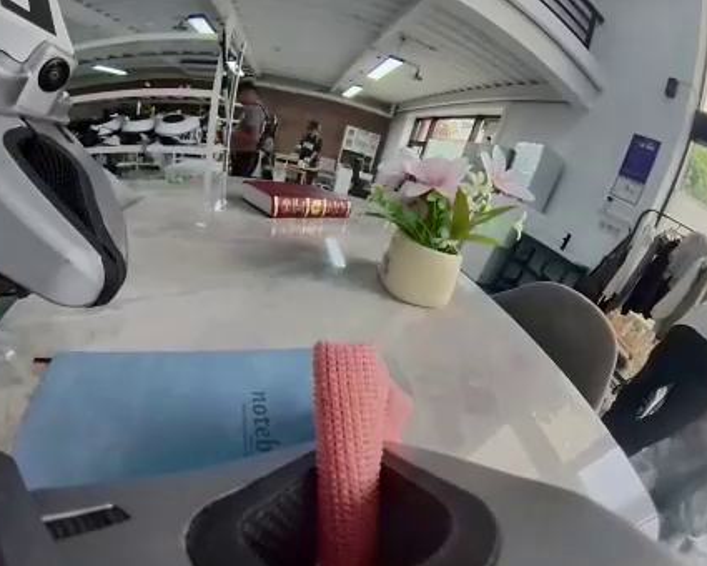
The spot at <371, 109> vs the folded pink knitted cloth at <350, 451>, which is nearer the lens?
folded pink knitted cloth at <350, 451>
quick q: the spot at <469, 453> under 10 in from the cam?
yes
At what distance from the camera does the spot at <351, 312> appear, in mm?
278
